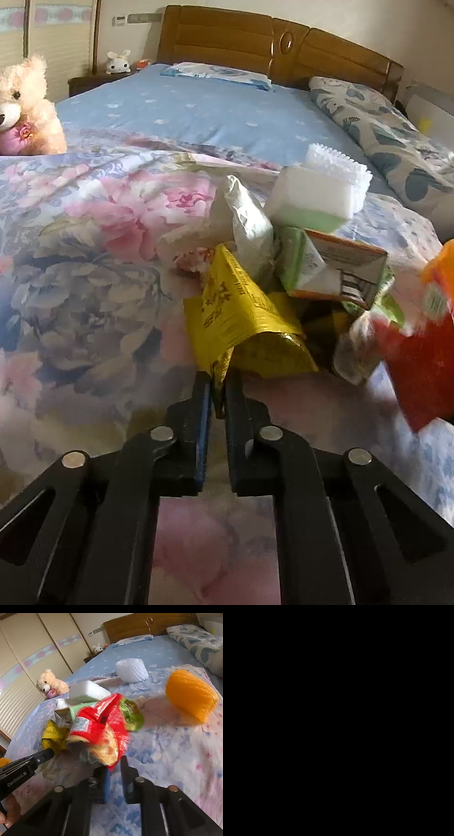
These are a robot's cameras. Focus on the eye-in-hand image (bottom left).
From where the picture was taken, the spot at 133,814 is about 3 inches away.
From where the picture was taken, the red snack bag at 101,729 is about 4 inches away.
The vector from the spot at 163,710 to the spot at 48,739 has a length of 8 inches.
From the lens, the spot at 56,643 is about 54 inches away.
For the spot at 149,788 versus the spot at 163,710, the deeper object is the spot at 163,710.
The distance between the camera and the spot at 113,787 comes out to 5 inches.
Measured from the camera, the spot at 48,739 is 6 inches away.
